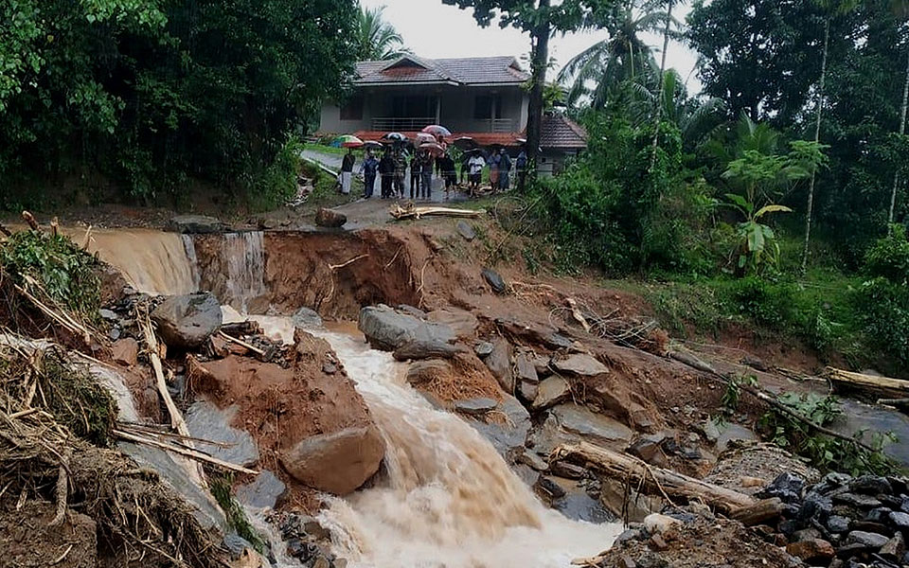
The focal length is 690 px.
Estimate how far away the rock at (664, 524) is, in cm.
695.7
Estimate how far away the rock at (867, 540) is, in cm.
598.4
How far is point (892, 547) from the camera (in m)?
5.82
